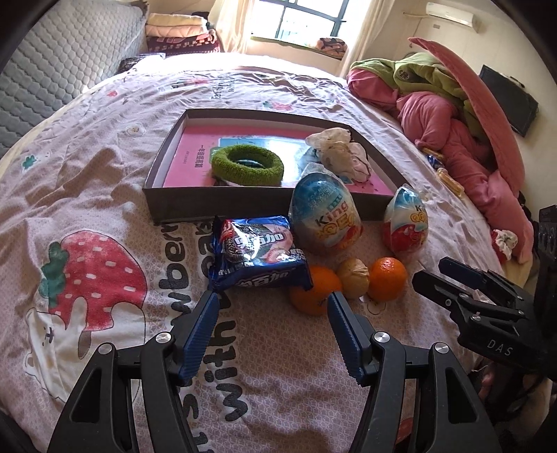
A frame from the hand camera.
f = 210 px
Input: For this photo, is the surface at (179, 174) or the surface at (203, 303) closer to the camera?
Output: The surface at (203, 303)
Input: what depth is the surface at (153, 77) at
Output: 459 millimetres
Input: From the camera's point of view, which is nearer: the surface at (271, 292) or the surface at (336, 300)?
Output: The surface at (336, 300)
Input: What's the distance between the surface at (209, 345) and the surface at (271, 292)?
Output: 59 millimetres
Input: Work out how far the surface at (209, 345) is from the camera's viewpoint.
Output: 122 millimetres
